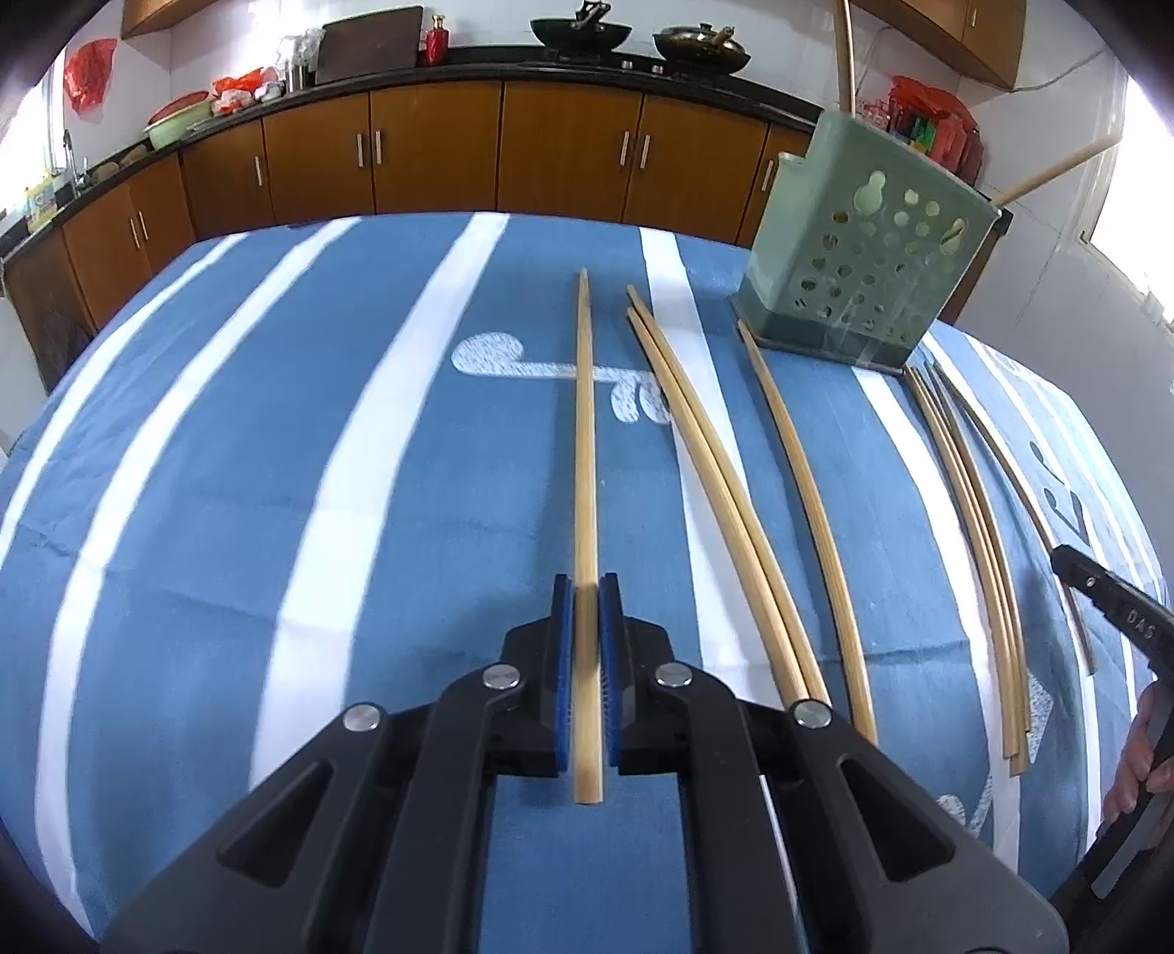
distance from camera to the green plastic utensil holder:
18.0 cm.
